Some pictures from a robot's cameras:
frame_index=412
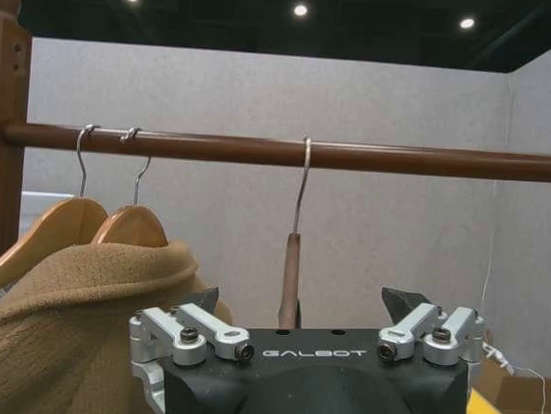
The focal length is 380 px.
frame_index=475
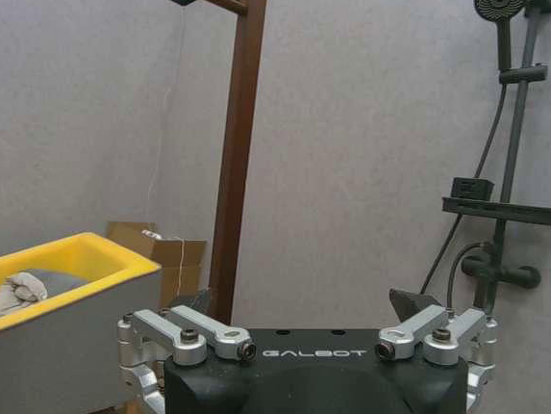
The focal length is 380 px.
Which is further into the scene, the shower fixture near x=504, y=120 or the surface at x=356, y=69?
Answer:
The surface at x=356, y=69 sits farther back.
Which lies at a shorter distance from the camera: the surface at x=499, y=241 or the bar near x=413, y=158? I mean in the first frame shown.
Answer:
The nearer one is the bar near x=413, y=158.
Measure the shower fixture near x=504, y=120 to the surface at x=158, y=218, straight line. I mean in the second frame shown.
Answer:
Looks like 2.06m.
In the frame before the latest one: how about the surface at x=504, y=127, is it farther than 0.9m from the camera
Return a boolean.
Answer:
True
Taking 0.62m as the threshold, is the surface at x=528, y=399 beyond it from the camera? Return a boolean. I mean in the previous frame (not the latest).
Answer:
True
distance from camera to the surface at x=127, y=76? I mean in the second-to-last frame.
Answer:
Around 2.03m.
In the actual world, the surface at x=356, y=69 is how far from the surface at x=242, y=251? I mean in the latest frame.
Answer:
I get 0.98m.
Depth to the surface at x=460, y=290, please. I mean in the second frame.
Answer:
Its depth is about 1.11m.
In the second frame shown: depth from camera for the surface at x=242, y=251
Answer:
1.87m, roughly.
